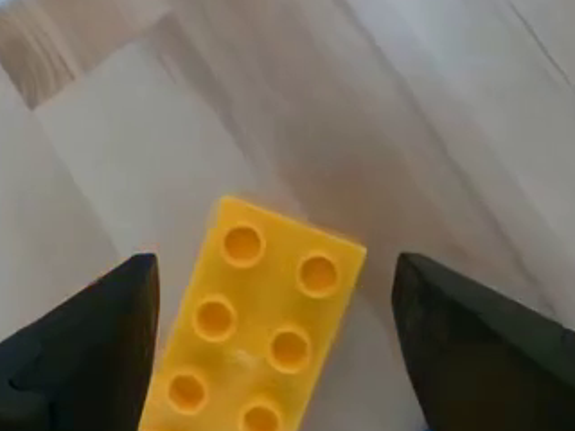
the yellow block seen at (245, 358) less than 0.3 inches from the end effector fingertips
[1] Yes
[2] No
2
